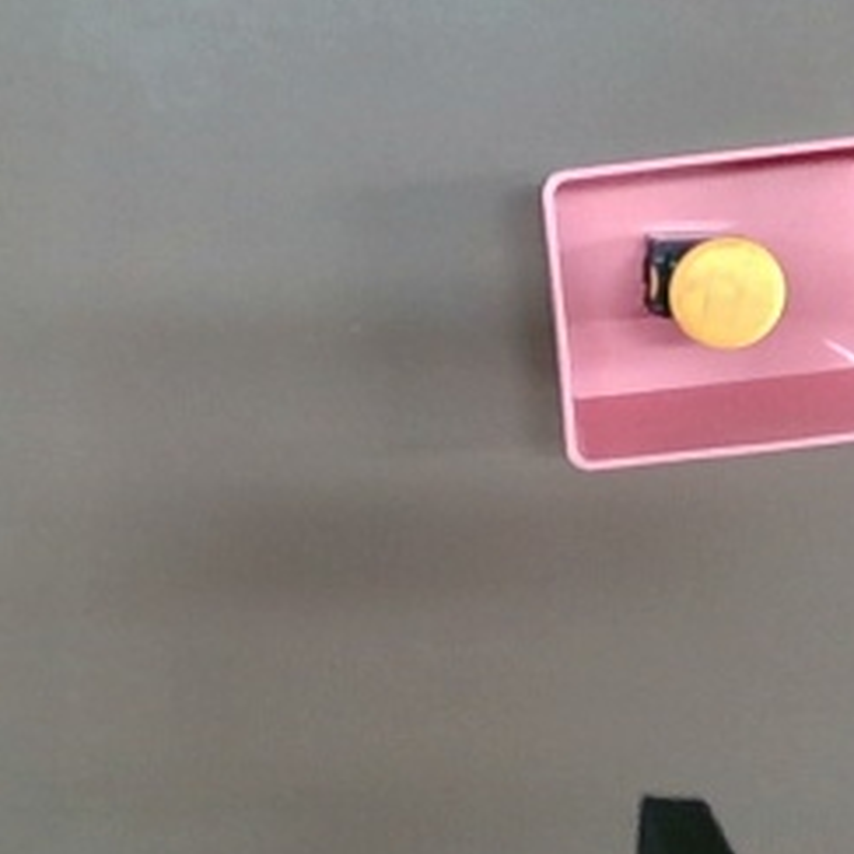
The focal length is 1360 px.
width (the yellow button)	4 cm.
measured depth of the yellow button	46 cm.
